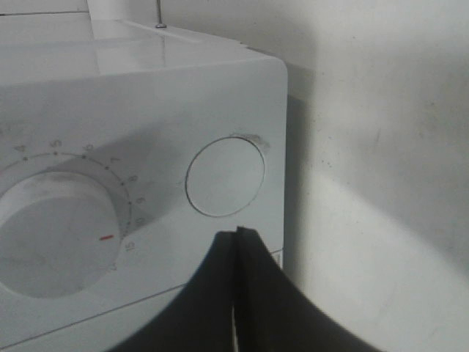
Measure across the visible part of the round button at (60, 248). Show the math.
Physical size ≈ 4.0 cm
Endpoints: (60, 171), (60, 295)
Apparent size = 295 − 171 = 124 px
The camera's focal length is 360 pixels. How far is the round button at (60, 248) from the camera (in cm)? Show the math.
Distance from the camera = focal length × physical size ÷ apparent size = 360 × 4.0 ÷ 124 = 11.6 cm
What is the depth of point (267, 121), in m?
0.150
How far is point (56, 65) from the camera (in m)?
0.135
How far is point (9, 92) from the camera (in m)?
0.108
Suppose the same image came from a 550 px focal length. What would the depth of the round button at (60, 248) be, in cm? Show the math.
Distance from the camera = focal length × physical size ÷ apparent size = 550 × 4.0 ÷ 124 = 17.7 cm
